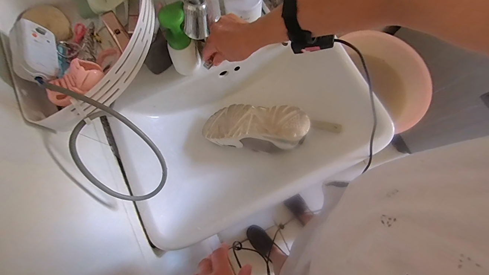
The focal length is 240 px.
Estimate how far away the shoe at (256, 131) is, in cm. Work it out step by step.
Opposite edges: (202, 127), (310, 129)
Real size parallel to the image plane ~ 28.2 cm
Size in pixels = sqrt((310 - 202)**2 + (129 - 127)**2) = 108 px
Depth = focal length * real size / size in pixels = 240 * 28.2 / 108 = 62.7 cm
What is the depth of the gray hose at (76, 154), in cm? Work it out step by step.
Opposite edges: (36, 78), (155, 195)
Real size parallel to the image plane ~ 25.1 cm
Size in pixels = sqrt((155 - 36)**2 + (195 - 78)**2) = 167 px
Depth = focal length * real size / size in pixels = 240 * 25.1 / 167 = 36.1 cm
